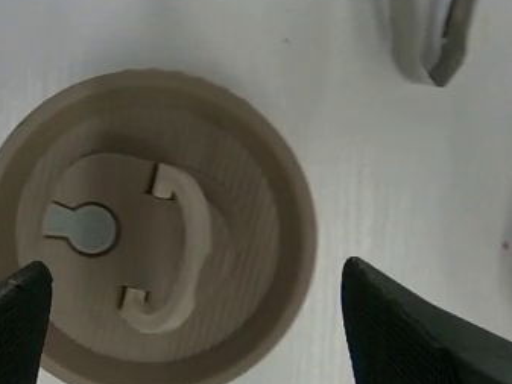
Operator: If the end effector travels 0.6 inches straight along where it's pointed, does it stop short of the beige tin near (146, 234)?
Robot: Yes
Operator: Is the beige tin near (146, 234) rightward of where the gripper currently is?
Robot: No
